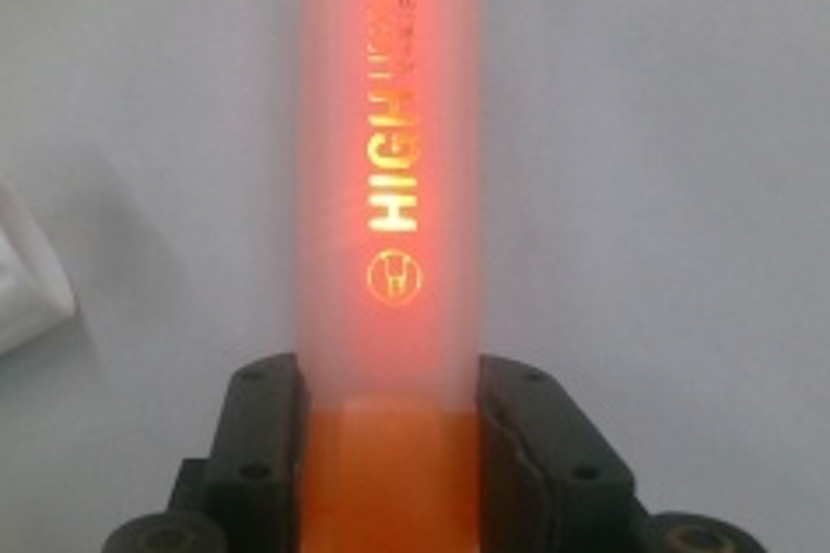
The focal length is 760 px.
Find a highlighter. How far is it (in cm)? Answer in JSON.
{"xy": [386, 134], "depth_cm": 8.2}
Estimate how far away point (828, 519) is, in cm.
11.9
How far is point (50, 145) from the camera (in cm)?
13.1
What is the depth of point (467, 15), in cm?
8.5
